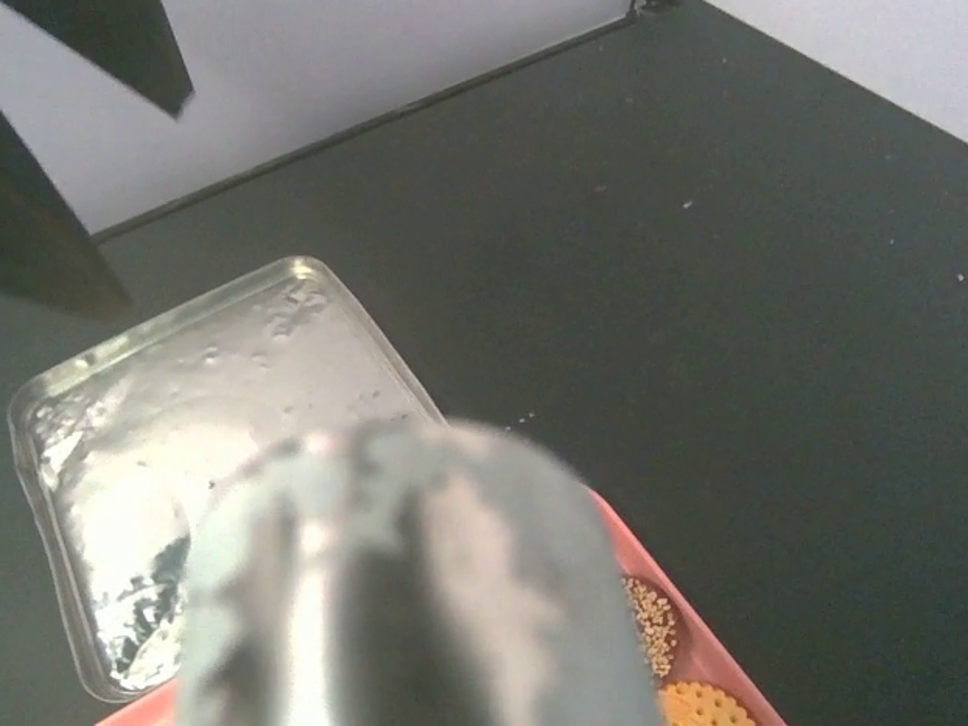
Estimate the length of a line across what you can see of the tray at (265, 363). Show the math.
True size ≈ 19.2 cm
Edge pixels: (52, 565), (372, 324)
Size in pixels = √((372 - 52)² + (565 - 324)²) = 401 px
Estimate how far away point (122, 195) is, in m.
0.494
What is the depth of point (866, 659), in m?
0.264
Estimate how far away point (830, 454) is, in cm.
31.8
